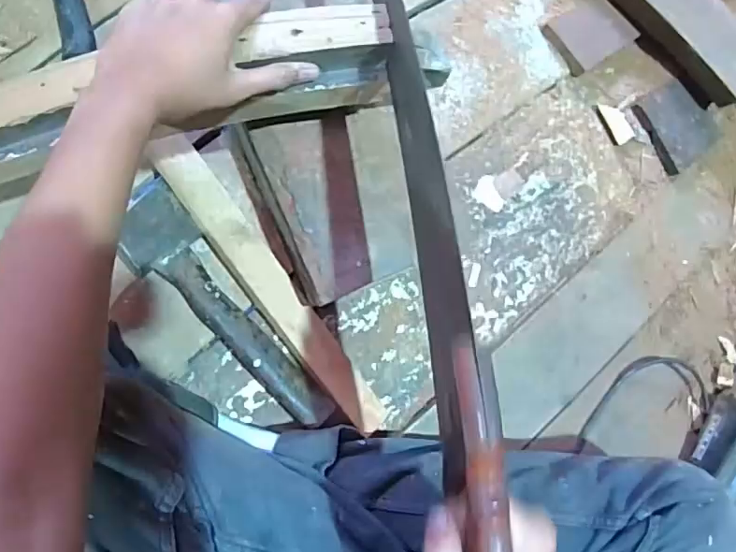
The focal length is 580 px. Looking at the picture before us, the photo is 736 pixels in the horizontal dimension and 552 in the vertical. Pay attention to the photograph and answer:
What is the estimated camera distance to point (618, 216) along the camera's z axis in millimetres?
631

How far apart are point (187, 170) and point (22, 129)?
0.528 ft

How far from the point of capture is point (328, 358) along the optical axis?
0.51 m

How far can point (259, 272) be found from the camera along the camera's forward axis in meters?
0.50

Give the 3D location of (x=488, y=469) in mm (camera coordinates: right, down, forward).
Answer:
(63, 98, 280)

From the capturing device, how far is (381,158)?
47.9 centimetres

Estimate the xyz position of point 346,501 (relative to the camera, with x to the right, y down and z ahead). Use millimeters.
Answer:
(-16, 171, 415)

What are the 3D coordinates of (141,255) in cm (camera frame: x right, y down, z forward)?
(-19.5, -2.3, 47.4)

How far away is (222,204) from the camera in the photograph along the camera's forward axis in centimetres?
49.6

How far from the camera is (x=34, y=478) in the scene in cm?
17.1

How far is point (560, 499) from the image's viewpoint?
414mm

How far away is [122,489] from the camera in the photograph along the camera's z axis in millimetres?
278

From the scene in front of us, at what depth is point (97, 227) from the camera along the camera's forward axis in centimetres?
24.6
